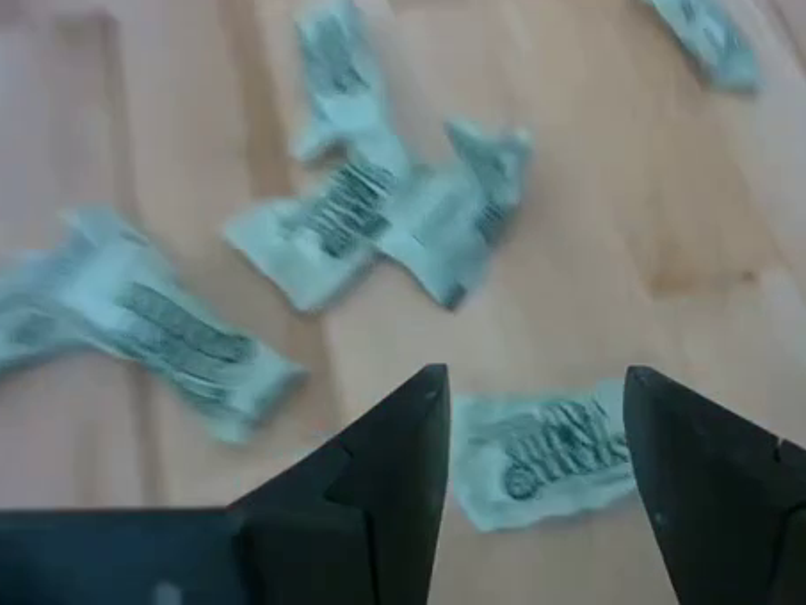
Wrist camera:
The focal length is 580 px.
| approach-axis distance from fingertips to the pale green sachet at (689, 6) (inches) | 4.8 |
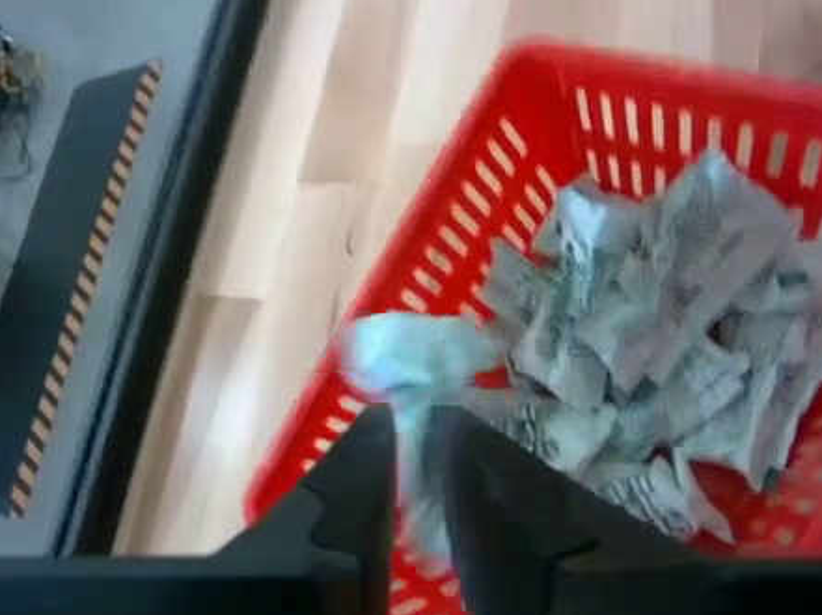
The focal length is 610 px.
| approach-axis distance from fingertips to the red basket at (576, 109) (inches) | 3.2 |
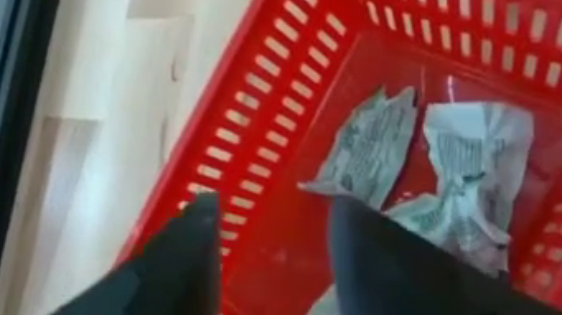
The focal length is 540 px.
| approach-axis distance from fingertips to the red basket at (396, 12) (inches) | 3.5 |
